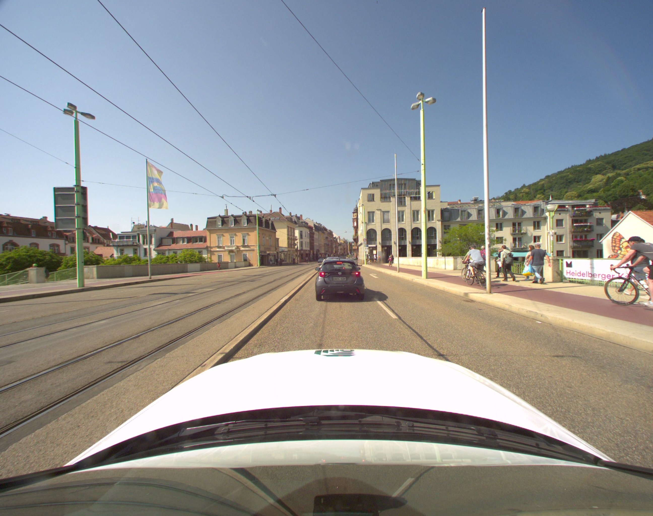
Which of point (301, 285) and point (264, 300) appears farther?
point (301, 285)

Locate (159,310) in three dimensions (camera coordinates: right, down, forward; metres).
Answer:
(-5.22, 1.61, 7.41)

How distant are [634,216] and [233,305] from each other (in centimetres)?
5194

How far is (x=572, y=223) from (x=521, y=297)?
171 feet

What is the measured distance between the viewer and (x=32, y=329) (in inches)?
218

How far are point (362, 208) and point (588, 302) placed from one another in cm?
4223

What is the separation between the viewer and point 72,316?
6747 millimetres

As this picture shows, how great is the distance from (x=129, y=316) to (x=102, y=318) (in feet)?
2.20

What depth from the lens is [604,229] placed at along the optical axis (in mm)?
43477

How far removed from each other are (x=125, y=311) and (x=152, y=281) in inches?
597

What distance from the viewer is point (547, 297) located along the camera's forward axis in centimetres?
733

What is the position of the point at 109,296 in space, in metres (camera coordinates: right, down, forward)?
(-10.32, 1.85, 11.41)

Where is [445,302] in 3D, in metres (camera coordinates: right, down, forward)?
(3.81, 1.52, 8.13)

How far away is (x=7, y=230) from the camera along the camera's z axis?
56320mm

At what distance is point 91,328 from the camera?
17.8ft

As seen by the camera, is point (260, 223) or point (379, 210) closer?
point (379, 210)

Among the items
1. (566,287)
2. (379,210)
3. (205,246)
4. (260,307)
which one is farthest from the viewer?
(205,246)

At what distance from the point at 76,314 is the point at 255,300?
4.88 m

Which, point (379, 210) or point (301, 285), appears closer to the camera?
point (301, 285)

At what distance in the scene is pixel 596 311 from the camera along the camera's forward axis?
5601 millimetres

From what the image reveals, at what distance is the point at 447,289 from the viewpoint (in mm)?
10431

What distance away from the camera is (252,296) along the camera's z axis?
9472 mm

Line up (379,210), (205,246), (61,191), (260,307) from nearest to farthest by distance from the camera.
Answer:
(260,307) < (61,191) < (379,210) < (205,246)
